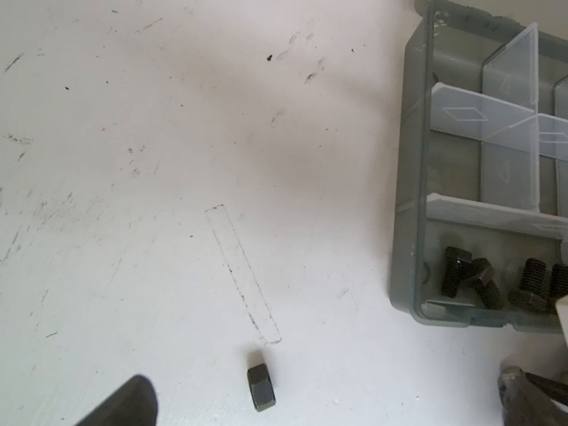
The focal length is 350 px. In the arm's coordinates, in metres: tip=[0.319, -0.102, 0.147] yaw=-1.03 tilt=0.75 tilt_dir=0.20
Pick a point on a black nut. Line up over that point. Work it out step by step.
Black nut: at (261, 387)
Going straight down, the gripper lands at: (267, 334)
Offset right in the picture ≈ -0.005 m
Offset up in the picture ≈ -0.025 m
Picture right, in the arm's axes = (cos(yaw), sin(yaw)) = (cos(-1.03), sin(-1.03)) = (0.515, -0.857)
Picture up, in the arm's axes = (-sin(yaw), cos(yaw)) = (0.857, 0.515)
Move = offset right × picture right + offset up × picture up = -0.005 × (0.515, -0.857) + (-0.025) × (0.857, 0.515) = (-0.024, -0.009) m
New position = tip + move = (0.319, -0.102) + (-0.024, -0.009) = (0.295, -0.111) m
Length of the move = √((-0.024)² + (-0.009)²) = 0.026 m
Lined up before the move (within 0.02 m)? 0.026 ≥ 0.02, so no
